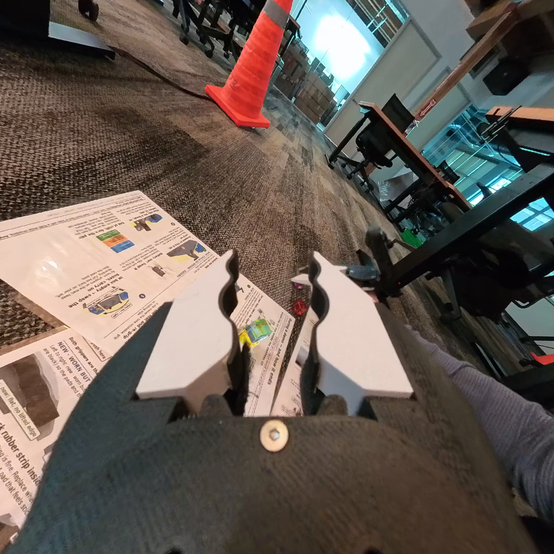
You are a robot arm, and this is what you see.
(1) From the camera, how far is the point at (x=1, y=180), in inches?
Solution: roughly 12.8 inches
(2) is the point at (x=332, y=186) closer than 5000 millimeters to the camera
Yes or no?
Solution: yes
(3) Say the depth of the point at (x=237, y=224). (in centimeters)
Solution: roughly 63.5 centimeters
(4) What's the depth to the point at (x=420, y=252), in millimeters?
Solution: roughly 824 millimeters
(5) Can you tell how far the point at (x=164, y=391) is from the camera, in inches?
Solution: roughly 2.4 inches
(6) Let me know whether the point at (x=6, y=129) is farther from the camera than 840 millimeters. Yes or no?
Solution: no
